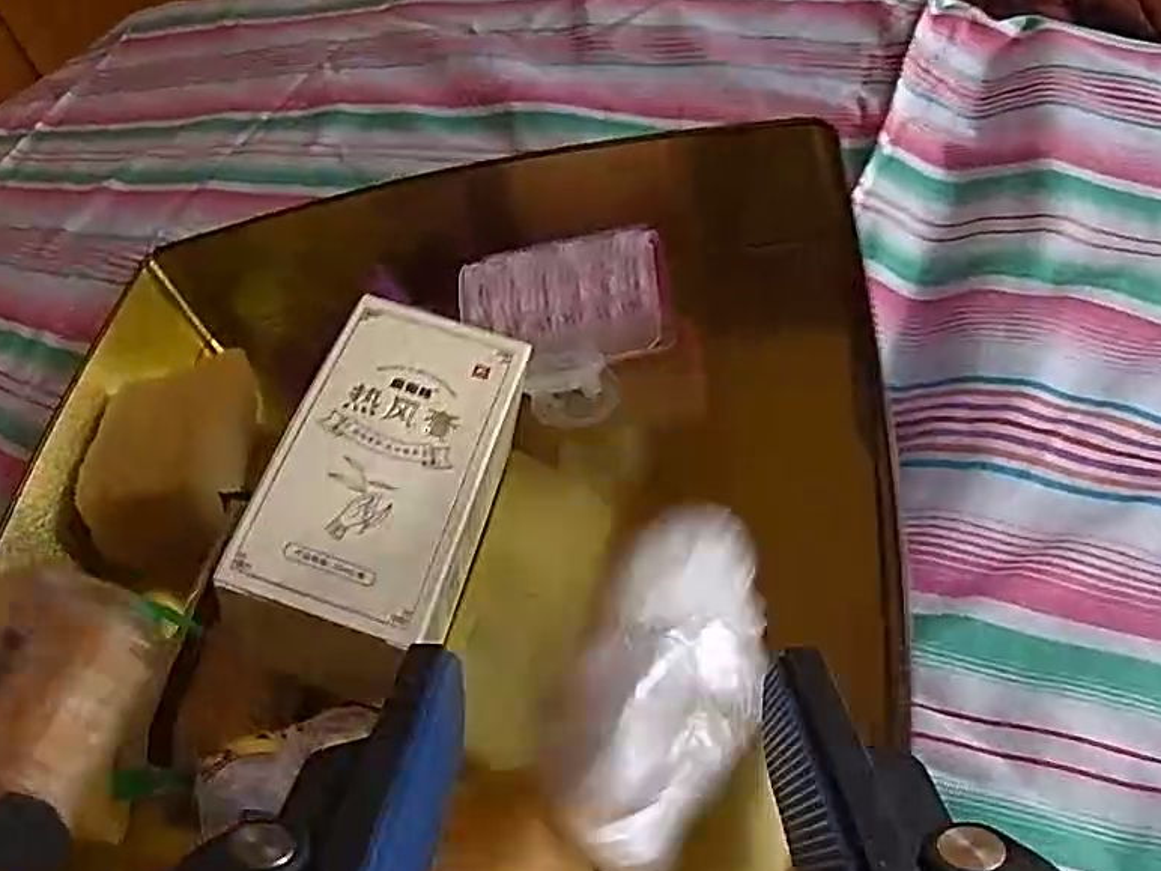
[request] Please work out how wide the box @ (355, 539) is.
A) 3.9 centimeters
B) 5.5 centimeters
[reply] B
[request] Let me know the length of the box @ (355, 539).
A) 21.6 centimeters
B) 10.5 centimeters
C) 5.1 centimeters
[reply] B
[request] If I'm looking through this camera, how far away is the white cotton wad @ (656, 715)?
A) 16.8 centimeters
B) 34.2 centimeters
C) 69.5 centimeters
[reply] A
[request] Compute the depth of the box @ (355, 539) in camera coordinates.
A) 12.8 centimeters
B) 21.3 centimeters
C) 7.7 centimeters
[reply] B
